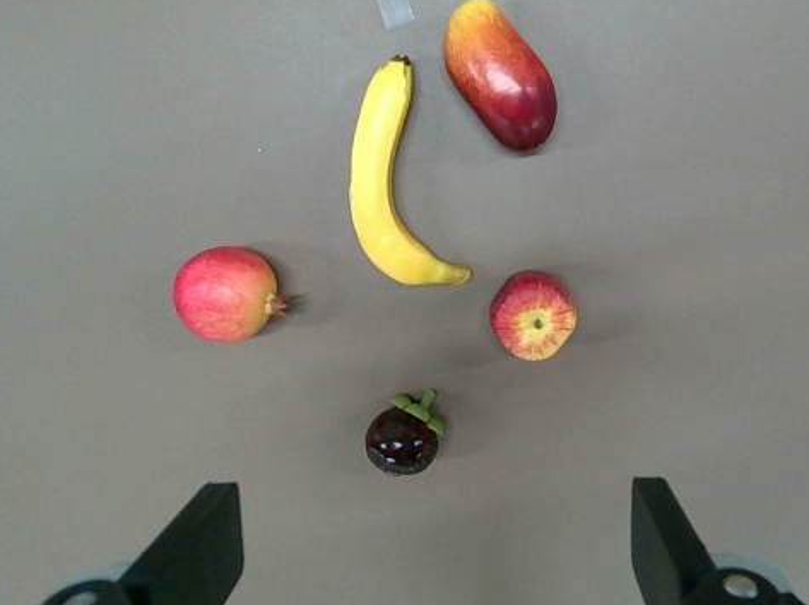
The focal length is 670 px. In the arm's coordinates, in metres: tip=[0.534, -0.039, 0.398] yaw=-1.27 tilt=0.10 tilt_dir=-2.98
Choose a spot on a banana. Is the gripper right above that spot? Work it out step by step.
Banana: pixel (402, 258)
Where the gripper would land: (477, 227)
Gap right in the picture: about -0.060 m
Gap up in the picture: about -0.019 m
Picture right, in the arm's axes = (cos(yaw), sin(yaw)) = (cos(-1.27), sin(-1.27)) = (0.296, -0.955)
Picture up, in the arm's axes = (-sin(yaw), cos(yaw)) = (0.955, 0.296)
Move = gap right * picture right + gap up * picture up = -0.060 * (0.296, -0.955) + (-0.019) * (0.955, 0.296) = (-0.036, 0.052) m
Target = tip + move = (0.534, -0.039) + (-0.036, 0.052) = (0.498, 0.013) m
Distance to move = sqrt((-0.036)^2 + 0.052^2) = 0.063 m
Lined up (within 0.02 m)? 0.063 >= 0.02, so no
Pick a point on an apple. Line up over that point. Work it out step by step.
Apple: pixel (532, 313)
Where the gripper would land: (477, 227)
Gap right in the picture: about 0.043 m
Gap up in the picture: about -0.058 m
Picture right, in the arm's axes = (cos(yaw), sin(yaw)) = (cos(-1.27), sin(-1.27)) = (0.296, -0.955)
Picture up, in the arm's axes = (-sin(yaw), cos(yaw)) = (0.955, 0.296)
Move = gap right * picture right + gap up * picture up = 0.043 * (0.296, -0.955) + (-0.058) * (0.955, 0.296) = (-0.043, -0.058) m
Target = tip + move = (0.534, -0.039) + (-0.043, -0.058) = (0.491, -0.097) m
Distance to move = sqrt((-0.043)^2 + (-0.058)^2) = 0.072 m
Already lined up (within 0.02 m)? 0.072 >= 0.02, so no
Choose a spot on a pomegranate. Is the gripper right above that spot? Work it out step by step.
Pomegranate: pixel (224, 287)
Where the gripper would land: (477, 227)
Gap right in the picture: about -0.193 m
Gap up in the picture: about -0.031 m
Picture right, in the arm's axes = (cos(yaw), sin(yaw)) = (cos(-1.27), sin(-1.27)) = (0.296, -0.955)
Picture up, in the arm's axes = (-sin(yaw), cos(yaw)) = (0.955, 0.296)
Move = gap right * picture right + gap up * picture up = -0.193 * (0.296, -0.955) + (-0.031) * (0.955, 0.296) = (-0.087, 0.175) m
Target = tip + move = (0.534, -0.039) + (-0.087, 0.175) = (0.447, 0.136) m
Distance to move = sqrt((-0.087)^2 + 0.175^2) = 0.195 m
Lined up (within 0.02 m)? 0.195 >= 0.02, so no
